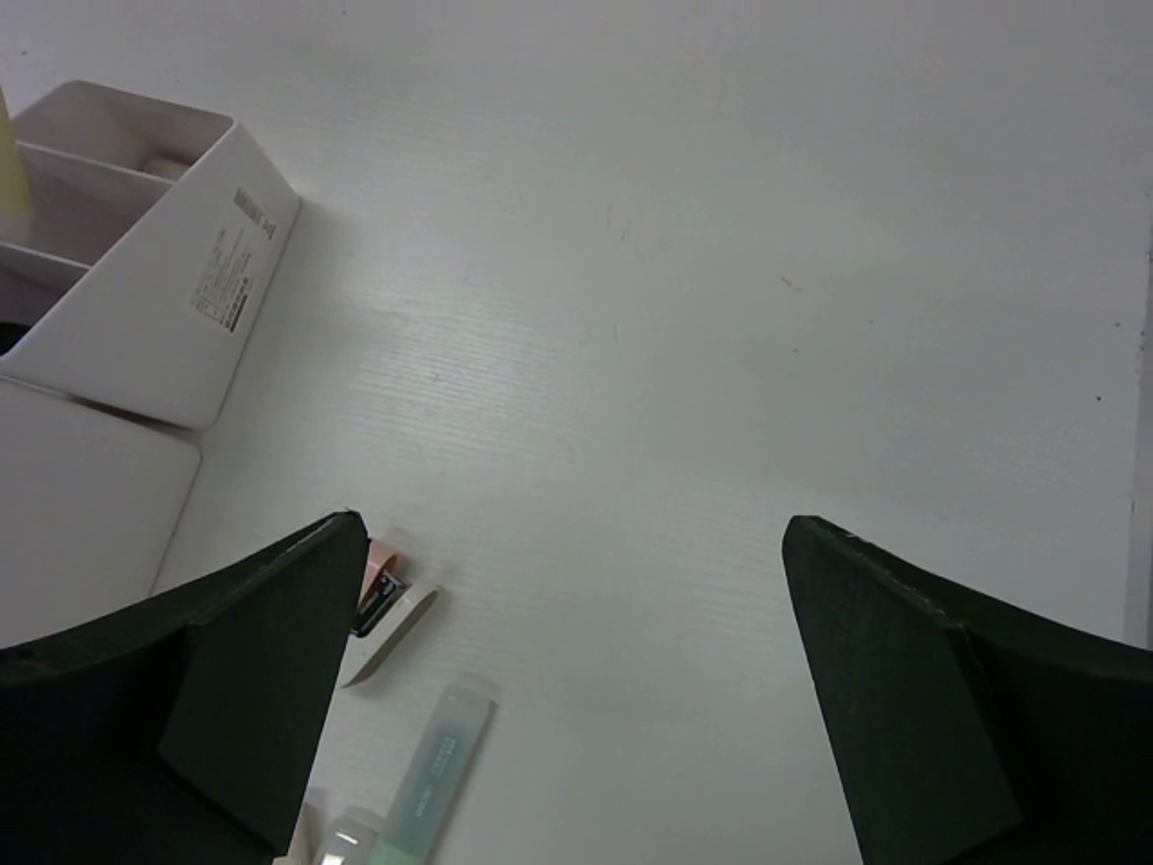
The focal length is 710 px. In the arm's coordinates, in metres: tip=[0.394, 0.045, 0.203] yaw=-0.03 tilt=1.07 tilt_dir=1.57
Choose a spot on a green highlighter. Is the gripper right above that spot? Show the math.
Green highlighter: at (442, 757)
Going straight down, the gripper lands at: (596, 562)
Error right in the picture ≈ -0.070 m
Error up in the picture ≈ -0.088 m
Picture right, in the arm's axes = (cos(yaw), sin(yaw)) = (cos(-0.03), sin(-0.03)) = (1.000, -0.030)
Picture up, in the arm's axes = (-sin(yaw), cos(yaw)) = (0.030, 1.000)
Move = error right × picture right + error up × picture up = -0.070 × (1.000, -0.030) + (-0.088) × (0.030, 1.000) = (-0.073, -0.086) m
Goal = tip + move = (0.394, 0.045) + (-0.073, -0.086) = (0.321, -0.041) m
Distance to move = √((-0.073)² + (-0.086)²) = 0.113 m
Lined up (within 0.02 m)? 0.113 ≥ 0.02, so no
